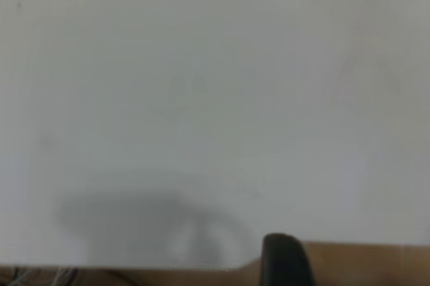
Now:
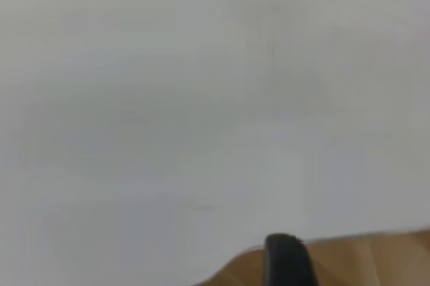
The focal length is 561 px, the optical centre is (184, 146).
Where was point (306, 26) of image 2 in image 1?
[397, 6]
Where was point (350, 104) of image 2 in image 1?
[426, 104]
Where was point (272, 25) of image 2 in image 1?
[360, 0]
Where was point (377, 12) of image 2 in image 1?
out of view
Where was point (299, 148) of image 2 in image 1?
[361, 145]
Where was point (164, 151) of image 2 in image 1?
[220, 127]
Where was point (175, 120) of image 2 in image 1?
[236, 95]
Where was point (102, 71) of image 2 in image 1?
[168, 30]
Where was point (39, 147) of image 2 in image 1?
[94, 103]
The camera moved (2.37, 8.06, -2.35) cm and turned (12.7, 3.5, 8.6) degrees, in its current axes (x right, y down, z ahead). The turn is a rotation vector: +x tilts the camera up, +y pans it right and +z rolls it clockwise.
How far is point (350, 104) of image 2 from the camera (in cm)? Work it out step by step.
In image 1: (426, 104)
Lens distortion: small
Without the rotation = (426, 104) rotated by (-12.7, -3.5, -8.6) degrees = (387, 195)
Shift in y = 195 - 104 = 91 px
Pixels from centre = 195 - 146 = 49 px
Depth = (focal length * move down - pixels from centre * move ahead) / shift = (561 * 8.06 - 49 * (-2.35)) / 91 = (4521.66 - (-115.15)) / 91 = 4636.81 / 91 = 51.0 cm
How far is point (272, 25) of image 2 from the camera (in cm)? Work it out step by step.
In image 1: (360, 0)
Lens distortion: small
Without the rotation = (360, 0) rotated by (-12.7, -3.5, -8.6) degrees = (304, 108)
Shift in y = 108 - 25 = 83 px
Pixels from centre = 108 - 146 = -38 px
Depth = (focal length * move down - pixels from centre * move ahead) / shift = (561 * 8.06 - (-38) * (-2.35)) / 83 = (4521.66 - 89.3) / 83 = 4432.36 / 83 = 53.4 cm
